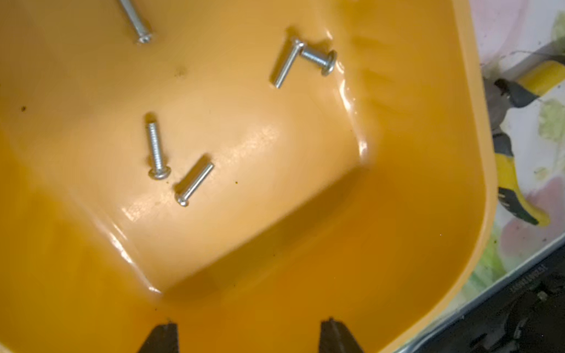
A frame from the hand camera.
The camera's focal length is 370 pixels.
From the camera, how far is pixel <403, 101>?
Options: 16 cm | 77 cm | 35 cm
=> 16 cm
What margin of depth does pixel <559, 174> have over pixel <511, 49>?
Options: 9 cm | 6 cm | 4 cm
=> 6 cm
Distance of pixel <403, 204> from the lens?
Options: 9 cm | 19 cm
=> 19 cm
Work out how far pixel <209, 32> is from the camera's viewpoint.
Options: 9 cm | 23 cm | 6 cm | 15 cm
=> 15 cm
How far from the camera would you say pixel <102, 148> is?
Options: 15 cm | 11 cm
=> 15 cm
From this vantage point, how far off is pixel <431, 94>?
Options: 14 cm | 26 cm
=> 14 cm
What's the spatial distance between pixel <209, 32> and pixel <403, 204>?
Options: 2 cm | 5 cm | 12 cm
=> 12 cm
